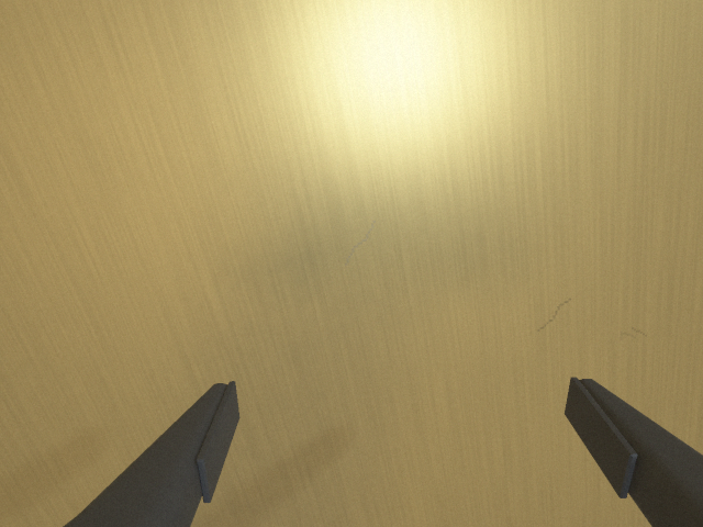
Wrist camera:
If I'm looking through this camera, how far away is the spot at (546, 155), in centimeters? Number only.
11.6
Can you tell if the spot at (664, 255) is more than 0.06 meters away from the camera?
Yes.
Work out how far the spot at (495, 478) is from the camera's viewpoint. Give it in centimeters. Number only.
15.6
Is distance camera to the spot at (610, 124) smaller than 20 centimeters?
Yes.
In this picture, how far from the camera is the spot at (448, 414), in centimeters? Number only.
14.6
